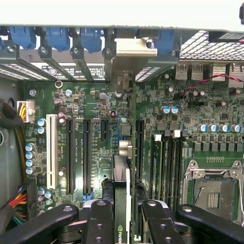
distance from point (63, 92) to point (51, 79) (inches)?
0.8
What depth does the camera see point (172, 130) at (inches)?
9.2
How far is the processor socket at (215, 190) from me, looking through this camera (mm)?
251
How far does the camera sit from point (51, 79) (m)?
0.220
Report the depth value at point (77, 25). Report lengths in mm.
83
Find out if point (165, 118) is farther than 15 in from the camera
No
